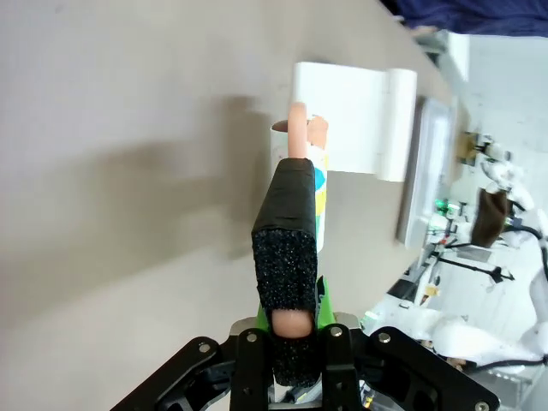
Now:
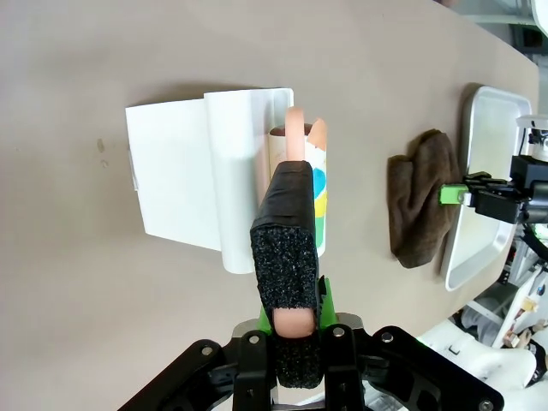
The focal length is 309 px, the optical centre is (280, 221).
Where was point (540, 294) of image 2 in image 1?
[436, 284]
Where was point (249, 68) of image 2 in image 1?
[347, 64]
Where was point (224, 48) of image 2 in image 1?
[340, 47]
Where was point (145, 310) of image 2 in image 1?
hidden
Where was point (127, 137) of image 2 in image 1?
[294, 89]
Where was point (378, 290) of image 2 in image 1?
[373, 246]
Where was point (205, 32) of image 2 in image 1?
[334, 33]
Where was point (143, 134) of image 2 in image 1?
[314, 89]
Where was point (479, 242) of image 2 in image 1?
[415, 218]
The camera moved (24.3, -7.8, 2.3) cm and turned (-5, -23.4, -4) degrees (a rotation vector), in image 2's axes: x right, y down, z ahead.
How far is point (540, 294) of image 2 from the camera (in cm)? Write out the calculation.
Same point in image 1: (436, 284)
Lens distortion: too large to triangulate
Depth ≈ 198.9 cm
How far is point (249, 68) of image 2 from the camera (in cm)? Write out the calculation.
Same point in image 1: (347, 64)
Lens distortion: too large to triangulate
Depth ≈ 23.3 cm
